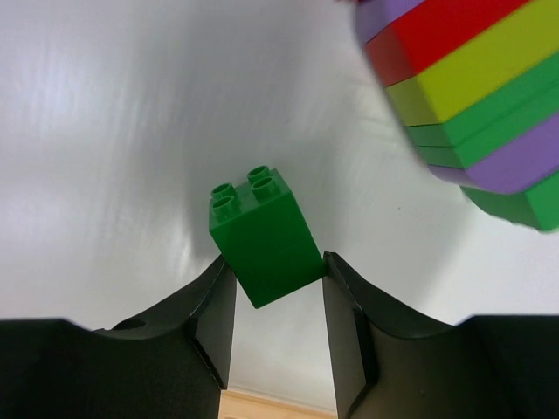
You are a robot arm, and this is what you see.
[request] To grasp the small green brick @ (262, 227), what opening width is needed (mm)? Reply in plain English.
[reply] To grasp the small green brick @ (262, 227), the gripper must open about 31 millimeters.
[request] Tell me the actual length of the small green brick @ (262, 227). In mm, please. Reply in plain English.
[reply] From one end to the other, the small green brick @ (262, 227) is roughly 46 millimeters.
